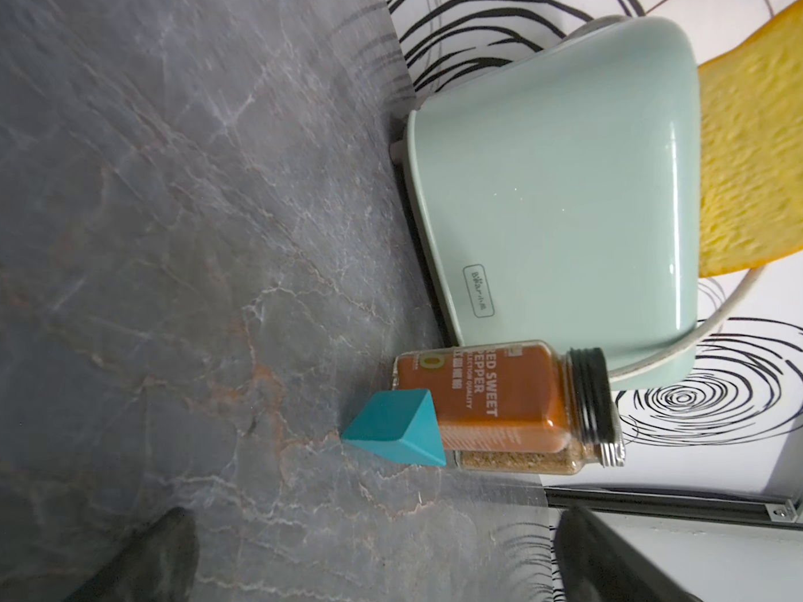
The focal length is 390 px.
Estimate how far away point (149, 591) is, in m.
0.076
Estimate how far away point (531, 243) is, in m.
0.233
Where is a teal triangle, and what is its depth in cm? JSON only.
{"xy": [394, 427], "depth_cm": 16.2}
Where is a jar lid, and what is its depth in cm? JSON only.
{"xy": [601, 427], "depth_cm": 16.8}
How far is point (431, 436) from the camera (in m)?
0.181
